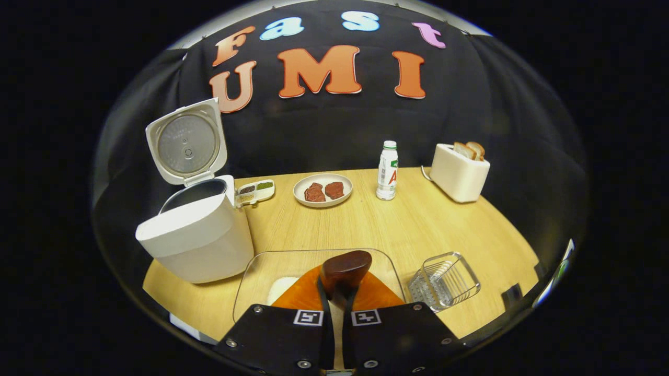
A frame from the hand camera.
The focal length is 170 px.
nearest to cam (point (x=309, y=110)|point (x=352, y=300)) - point (x=352, y=300)
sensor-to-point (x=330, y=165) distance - 76.4cm
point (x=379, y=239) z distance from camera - 33.6cm
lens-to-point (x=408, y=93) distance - 55.6cm
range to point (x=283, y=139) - 68.6cm
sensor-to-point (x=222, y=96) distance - 52.5cm
